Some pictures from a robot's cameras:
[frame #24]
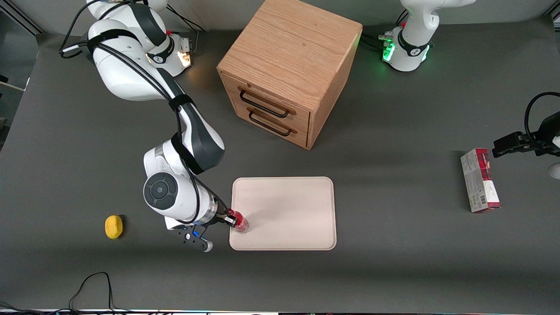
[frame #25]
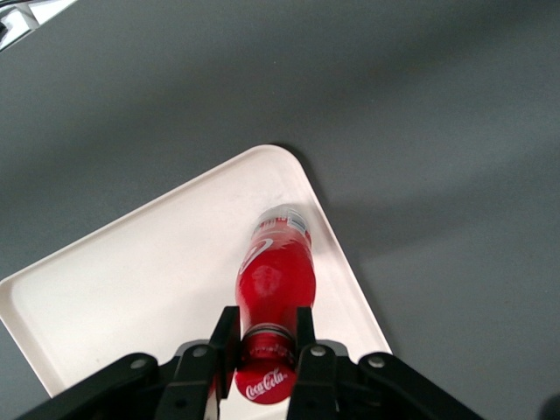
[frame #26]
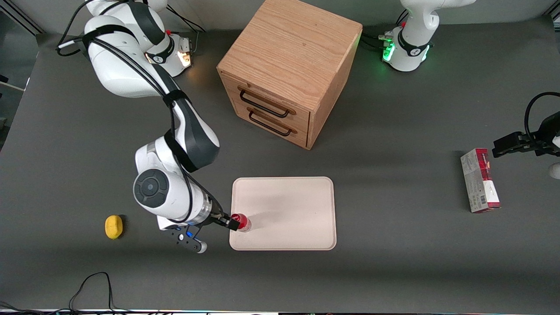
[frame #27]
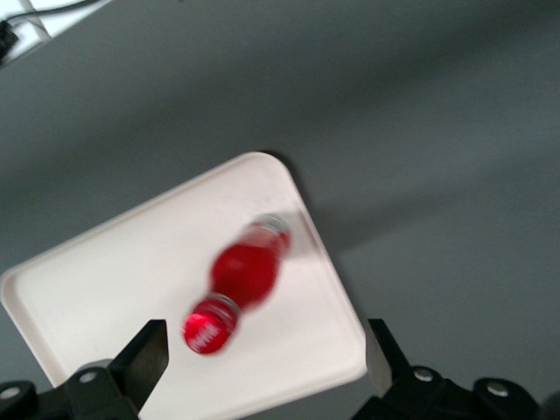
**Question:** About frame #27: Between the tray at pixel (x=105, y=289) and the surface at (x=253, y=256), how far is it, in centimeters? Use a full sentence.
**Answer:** As the crow flies, the surface at (x=253, y=256) to the tray at pixel (x=105, y=289) is 24 centimeters.

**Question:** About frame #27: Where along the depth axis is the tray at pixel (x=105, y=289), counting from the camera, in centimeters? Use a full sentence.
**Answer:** The distance from the camera to the tray at pixel (x=105, y=289) is 38 centimeters.

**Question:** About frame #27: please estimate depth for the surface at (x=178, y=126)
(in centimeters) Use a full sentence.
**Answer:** The distance from the camera to the surface at (x=178, y=126) is 34 centimeters.

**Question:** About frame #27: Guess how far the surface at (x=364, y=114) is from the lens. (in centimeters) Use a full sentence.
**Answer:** The camera's distance to the surface at (x=364, y=114) comes out to 32 centimeters.

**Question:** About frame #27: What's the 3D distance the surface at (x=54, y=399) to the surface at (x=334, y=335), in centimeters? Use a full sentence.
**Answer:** Between the surface at (x=54, y=399) and the surface at (x=334, y=335), the distance is 31 centimeters.

